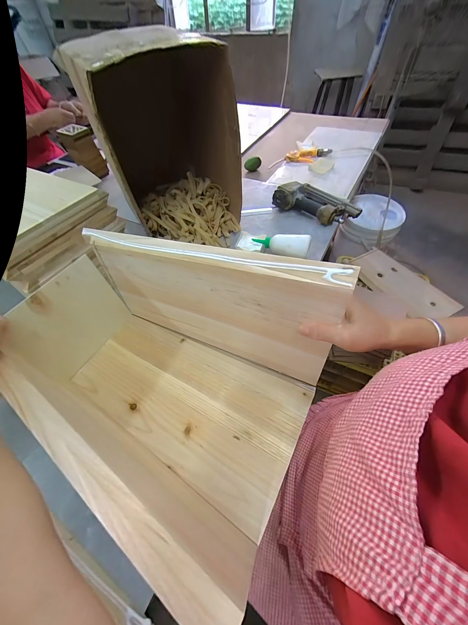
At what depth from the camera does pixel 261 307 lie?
339 millimetres

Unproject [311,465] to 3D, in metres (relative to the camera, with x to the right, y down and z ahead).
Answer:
(0.124, 0.243, 0.374)

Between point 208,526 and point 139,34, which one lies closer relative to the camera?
point 208,526

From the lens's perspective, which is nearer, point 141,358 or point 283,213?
point 141,358

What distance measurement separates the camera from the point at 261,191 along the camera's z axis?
0.833 metres

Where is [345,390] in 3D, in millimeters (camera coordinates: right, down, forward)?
(464, 324, 979)

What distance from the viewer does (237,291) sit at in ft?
1.115

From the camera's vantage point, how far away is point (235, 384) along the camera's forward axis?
1.425 feet

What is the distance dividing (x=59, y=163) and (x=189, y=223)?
83.5 centimetres

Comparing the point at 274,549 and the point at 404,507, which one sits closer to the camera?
the point at 404,507

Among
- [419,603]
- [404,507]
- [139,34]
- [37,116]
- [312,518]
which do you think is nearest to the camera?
[419,603]

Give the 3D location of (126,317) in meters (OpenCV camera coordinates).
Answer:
(-0.240, 0.011, 0.526)

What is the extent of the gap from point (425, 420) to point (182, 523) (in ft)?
1.074

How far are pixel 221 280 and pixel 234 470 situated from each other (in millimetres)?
288

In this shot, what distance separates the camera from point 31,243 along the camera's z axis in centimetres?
42.5

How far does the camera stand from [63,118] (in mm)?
954

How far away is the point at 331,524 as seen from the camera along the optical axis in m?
0.173

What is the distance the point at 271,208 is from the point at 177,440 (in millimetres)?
705

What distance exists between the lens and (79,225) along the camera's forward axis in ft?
1.574

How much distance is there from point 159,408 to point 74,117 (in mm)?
1221

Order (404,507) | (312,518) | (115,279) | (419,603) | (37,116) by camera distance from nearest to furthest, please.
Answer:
1. (419,603)
2. (404,507)
3. (312,518)
4. (115,279)
5. (37,116)

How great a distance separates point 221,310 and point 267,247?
330mm

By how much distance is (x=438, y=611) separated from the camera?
0.325ft
